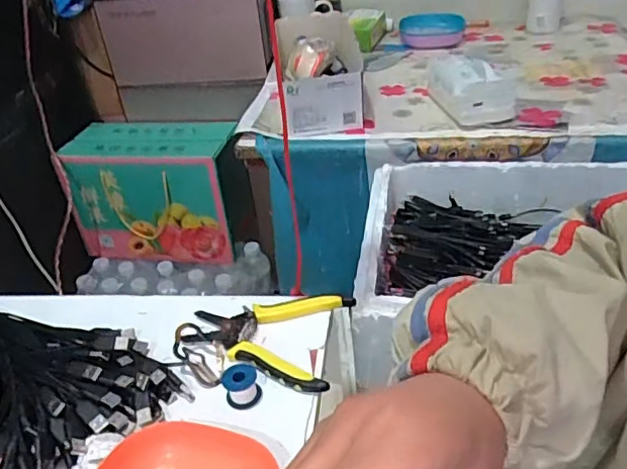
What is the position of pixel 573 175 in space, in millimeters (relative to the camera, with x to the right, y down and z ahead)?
(369, -84, 809)

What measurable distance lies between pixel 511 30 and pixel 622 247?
3.306 ft

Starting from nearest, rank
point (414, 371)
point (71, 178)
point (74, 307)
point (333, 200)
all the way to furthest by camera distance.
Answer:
point (414, 371), point (74, 307), point (333, 200), point (71, 178)

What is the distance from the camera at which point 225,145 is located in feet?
3.27

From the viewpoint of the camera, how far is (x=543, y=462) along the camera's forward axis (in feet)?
0.87

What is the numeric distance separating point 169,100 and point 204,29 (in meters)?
0.17

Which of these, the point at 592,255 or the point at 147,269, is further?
the point at 147,269

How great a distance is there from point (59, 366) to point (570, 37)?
1108 mm

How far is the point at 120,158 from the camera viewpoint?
3.378ft

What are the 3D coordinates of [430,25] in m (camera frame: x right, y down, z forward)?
(0.244, -0.437, 1.193)

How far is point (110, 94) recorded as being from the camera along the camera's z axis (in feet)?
3.70

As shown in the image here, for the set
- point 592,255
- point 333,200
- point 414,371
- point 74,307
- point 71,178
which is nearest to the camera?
point 414,371

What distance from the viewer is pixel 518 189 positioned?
0.83 metres

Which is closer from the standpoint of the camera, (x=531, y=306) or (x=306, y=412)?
(x=531, y=306)

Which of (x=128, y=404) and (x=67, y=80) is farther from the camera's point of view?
(x=67, y=80)

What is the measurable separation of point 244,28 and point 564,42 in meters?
0.63

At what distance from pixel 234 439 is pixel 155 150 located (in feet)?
2.37

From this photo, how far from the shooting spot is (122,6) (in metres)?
1.02

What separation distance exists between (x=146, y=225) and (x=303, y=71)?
42.7 centimetres

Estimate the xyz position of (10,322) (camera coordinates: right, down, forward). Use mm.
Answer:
(-305, 89, 574)

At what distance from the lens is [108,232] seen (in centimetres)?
111.7

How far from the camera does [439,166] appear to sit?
33.07 inches

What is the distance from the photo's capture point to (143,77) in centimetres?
110.4
